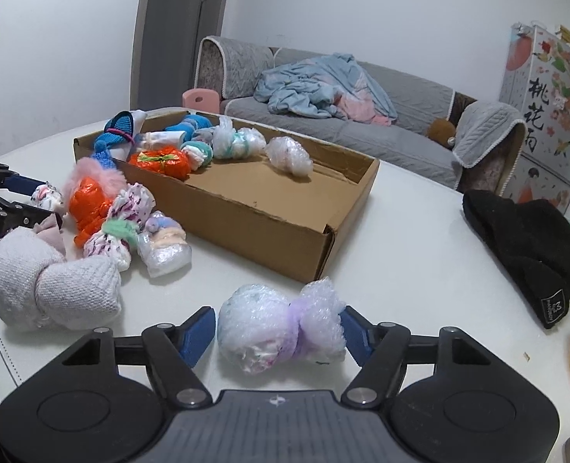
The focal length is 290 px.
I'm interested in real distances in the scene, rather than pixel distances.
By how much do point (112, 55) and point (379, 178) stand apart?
1525 mm

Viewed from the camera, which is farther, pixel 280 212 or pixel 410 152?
pixel 410 152

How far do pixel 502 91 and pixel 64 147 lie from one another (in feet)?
6.759

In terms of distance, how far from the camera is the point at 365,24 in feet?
4.813

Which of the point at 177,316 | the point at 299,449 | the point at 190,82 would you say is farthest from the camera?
the point at 190,82

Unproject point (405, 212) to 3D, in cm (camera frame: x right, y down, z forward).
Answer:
(15.8, -2.6, 35.6)

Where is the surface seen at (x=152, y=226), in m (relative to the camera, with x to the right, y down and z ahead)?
(-0.093, -0.004, 0.188)

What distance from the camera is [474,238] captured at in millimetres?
337

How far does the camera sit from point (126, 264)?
6.79 inches

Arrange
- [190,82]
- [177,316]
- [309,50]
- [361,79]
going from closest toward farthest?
1. [177,316]
2. [361,79]
3. [309,50]
4. [190,82]

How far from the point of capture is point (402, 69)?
59.23 inches

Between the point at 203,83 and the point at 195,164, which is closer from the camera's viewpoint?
the point at 195,164

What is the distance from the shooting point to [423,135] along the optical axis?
4.863 feet

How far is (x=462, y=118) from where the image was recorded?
122.1cm

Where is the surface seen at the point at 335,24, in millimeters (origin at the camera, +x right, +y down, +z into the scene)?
(347, -1379, 1540)

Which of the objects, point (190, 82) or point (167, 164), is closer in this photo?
point (167, 164)

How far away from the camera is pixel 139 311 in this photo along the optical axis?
0.521ft

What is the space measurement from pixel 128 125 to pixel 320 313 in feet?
1.010

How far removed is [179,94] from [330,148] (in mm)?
2170

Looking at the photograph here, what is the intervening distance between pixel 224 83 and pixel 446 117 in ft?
4.115

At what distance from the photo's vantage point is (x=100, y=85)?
1.148 metres

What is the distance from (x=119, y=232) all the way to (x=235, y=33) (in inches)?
89.33

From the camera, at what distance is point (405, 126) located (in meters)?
1.520
